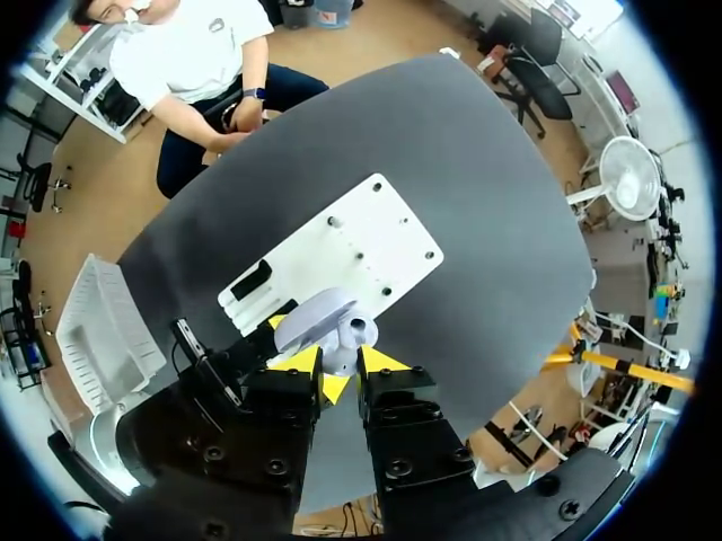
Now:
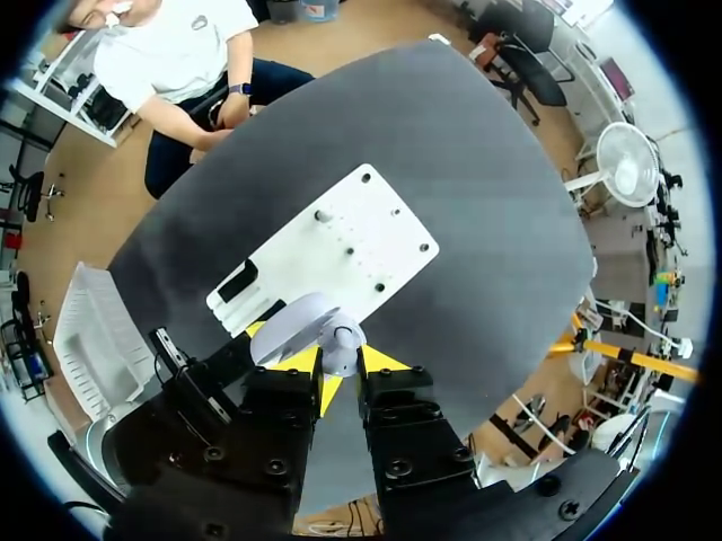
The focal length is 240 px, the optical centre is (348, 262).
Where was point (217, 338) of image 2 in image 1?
[228, 334]
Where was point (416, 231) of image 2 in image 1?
[423, 239]
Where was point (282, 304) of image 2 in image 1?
[294, 303]
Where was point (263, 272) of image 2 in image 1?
[276, 272]
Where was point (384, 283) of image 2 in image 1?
[390, 287]
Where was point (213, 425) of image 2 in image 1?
[229, 413]
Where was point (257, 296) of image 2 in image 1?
[269, 296]
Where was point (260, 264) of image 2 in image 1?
[273, 264]
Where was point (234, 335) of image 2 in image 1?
[245, 332]
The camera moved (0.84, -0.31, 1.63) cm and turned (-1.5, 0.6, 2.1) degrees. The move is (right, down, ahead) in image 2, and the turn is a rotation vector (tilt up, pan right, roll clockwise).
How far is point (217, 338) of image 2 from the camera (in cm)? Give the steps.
Match in image 1: (228, 334)
Lens distortion: too large to triangulate
Estimated depth ≈ 29.8 cm
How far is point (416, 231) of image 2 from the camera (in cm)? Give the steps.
Match in image 1: (423, 239)
Lens distortion: small
Corrected for the turn = (423, 239) rotated by (1.5, -0.6, -2.1) degrees = (419, 230)
Shift in x = 419 − 416 = 3 px, too small to triangulate
Estimated depth ≈ 31.1 cm
